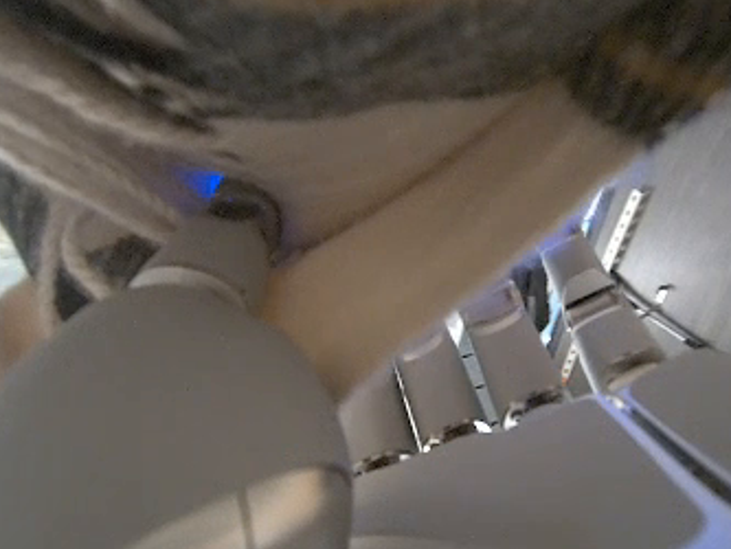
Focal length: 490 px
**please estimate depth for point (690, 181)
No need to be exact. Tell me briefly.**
Point (690, 181) sits 143 cm from the camera.

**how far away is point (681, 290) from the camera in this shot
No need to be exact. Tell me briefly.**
The depth at point (681, 290) is 148 cm.

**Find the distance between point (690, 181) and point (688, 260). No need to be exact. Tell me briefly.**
The Euclidean distance from point (690, 181) to point (688, 260) measures 22 cm.

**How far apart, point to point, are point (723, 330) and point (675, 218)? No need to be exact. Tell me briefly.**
The straight-line distance between point (723, 330) and point (675, 218) is 35 cm.

